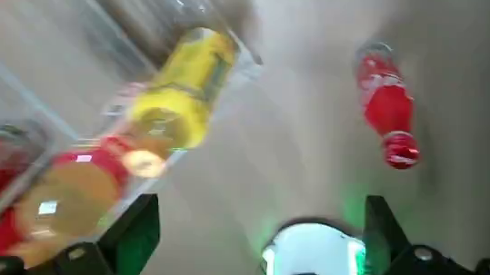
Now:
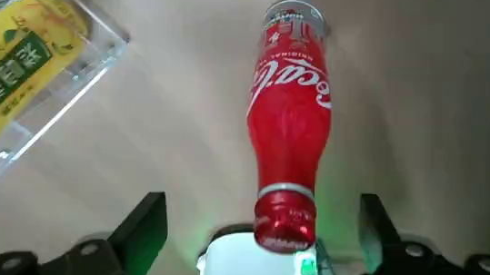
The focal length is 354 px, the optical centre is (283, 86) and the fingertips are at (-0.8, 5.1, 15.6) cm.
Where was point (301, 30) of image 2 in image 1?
[387, 59]
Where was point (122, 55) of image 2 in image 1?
[256, 75]
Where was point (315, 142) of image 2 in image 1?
[408, 115]
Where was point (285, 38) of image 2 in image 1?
[379, 63]
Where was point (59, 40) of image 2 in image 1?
[228, 60]
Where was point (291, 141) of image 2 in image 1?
[396, 112]
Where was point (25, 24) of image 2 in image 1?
[215, 48]
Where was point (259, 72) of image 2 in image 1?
[368, 80]
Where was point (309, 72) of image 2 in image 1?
[399, 80]
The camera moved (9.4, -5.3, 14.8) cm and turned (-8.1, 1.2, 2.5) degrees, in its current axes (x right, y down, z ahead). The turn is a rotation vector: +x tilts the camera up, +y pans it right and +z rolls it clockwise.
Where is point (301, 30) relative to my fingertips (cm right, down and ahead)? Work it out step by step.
Same point in image 1: (387, 59)
Lens distortion: small
Without the rotation = (387, 59) rotated by (8.1, -1.2, -2.5) degrees = (379, 4)
Shift in x = 379 - 301 = 78 px
Pixels from centre = 379 - 283 = 96 px
Depth = (focal length * move right - pixels from centre * move ahead) / shift = (354 * 9.4 - 96 * 14.8) / 78 = (3327.6 - 1420.8) / 78 = 1906.8 / 78 = 24.4 cm
Right of the camera = (x - centre x) * depth / focal length = (301 - 283) * 24.4 / 354 = 1.2 cm
Down from the camera = (y - centre y) * depth / focal length = (30 - 86) * 24.4 / 354 = -3.9 cm
From the fingertips = (right, down, depth) - fingertips = (1.2, -3.9, 24.4) - (-0.8, 5.1, 15.6) = (2.0, -9.0, 8.8) cm
Would the fingertips close on that exact spot? no
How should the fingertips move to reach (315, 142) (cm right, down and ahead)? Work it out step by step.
Same point in image 1: (408, 115)
Lens distortion: small
Without the rotation = (408, 115) rotated by (8.1, -1.2, -2.5) degrees = (400, 60)
Shift in x = 400 - 315 = 85 px
Pixels from centre = 400 - 283 = 117 px
Depth = (focal length * move right - pixels from centre * move ahead) / shift = (354 * 9.4 - 117 * 14.8) / 85 = (3327.6 - 1731.6) / 85 = 1596 / 85 = 18.8 cm
Right of the camera = (x - centre x) * depth / focal length = (315 - 283) * 18.8 / 354 = 1.7 cm
Down from the camera = (y - centre y) * depth / focal length = (142 - 86) * 18.8 / 354 = 3.0 cm
From the fingertips = (right, down, depth) - fingertips = (1.7, 3.0, 18.8) - (-0.8, 5.1, 15.6) = (2.5, -2.1, 3.2) cm
Would the fingertips close on that exact spot? no
